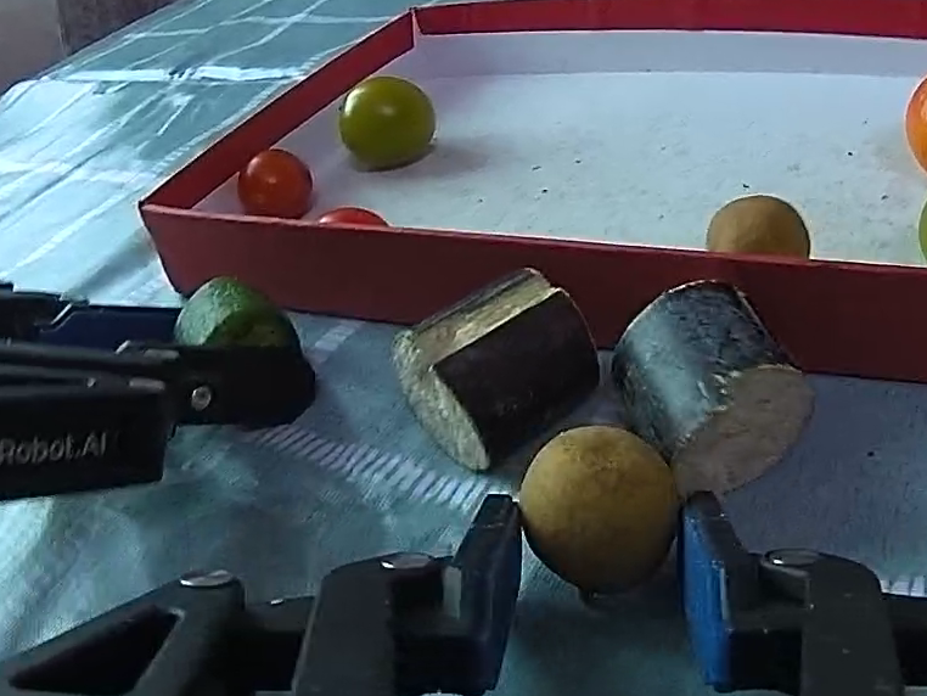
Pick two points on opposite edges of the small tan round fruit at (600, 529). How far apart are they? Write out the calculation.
Actual size ~ 2.7 cm
Edge pixels: (600, 425), (600, 594)
Apparent size = 594 - 425 = 169 px
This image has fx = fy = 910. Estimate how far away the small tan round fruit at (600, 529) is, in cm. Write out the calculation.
Depth = focal length * actual size / apparent size = 910 * 2.7 / 169 = 14.5 cm
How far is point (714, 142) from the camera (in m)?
0.310
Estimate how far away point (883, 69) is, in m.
0.336
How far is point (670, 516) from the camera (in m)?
0.137
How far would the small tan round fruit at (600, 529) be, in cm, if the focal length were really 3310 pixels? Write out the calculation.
Depth = focal length * actual size / apparent size = 3310 * 2.7 / 169 = 52.9 cm
